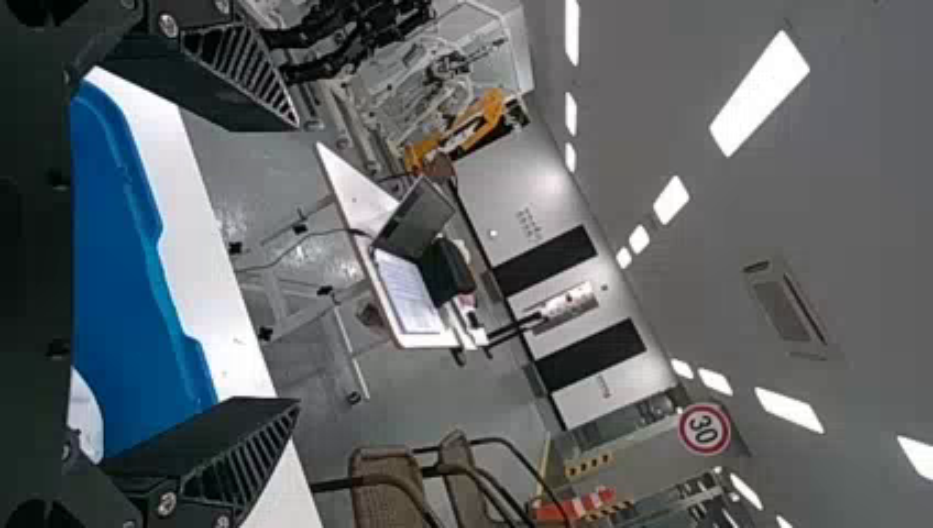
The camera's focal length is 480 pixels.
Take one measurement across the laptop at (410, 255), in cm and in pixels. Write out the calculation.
Real size ≈ 38.3 cm
Endpoints: (404, 328), (418, 179)
Size in the image = sqrt((418 - 404)^2 + (328 - 179)^2) = 150 px
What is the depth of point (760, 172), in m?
3.36
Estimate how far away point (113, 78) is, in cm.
50.7
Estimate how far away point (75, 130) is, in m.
0.35
